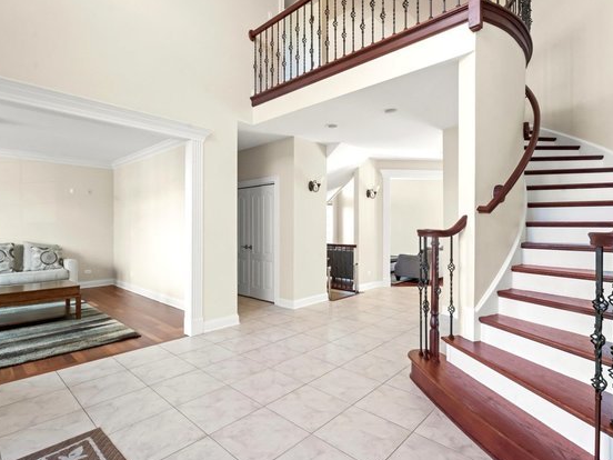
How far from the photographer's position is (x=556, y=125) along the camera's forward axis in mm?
4817

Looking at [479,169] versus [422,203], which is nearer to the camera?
[479,169]

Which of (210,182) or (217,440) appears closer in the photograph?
(217,440)

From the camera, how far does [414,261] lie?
24.9 feet

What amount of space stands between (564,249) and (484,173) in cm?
92

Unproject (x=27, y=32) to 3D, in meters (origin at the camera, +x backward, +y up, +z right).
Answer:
(-2.84, 1.71, -2.42)

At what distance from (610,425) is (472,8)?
2.72 meters

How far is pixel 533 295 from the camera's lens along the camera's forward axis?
2.67 meters

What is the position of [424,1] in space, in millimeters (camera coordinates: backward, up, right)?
(-6459, 4464, 2306)

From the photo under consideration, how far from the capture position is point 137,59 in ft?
11.5

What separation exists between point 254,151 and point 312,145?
1.09 metres

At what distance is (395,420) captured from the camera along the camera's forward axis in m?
2.30

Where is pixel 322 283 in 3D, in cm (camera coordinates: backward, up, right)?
(-571, -89, 27)

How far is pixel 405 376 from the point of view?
294 cm

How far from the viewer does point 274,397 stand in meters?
2.61

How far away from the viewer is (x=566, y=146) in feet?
14.7

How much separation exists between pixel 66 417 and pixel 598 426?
120 inches

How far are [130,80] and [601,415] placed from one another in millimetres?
4433

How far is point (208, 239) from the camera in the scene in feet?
13.6

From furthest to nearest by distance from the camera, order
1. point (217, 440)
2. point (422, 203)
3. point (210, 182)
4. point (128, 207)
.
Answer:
point (422, 203)
point (128, 207)
point (210, 182)
point (217, 440)

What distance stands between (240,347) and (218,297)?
0.83 m

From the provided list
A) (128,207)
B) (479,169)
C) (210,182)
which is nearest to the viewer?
(479,169)

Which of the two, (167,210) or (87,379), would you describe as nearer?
(87,379)
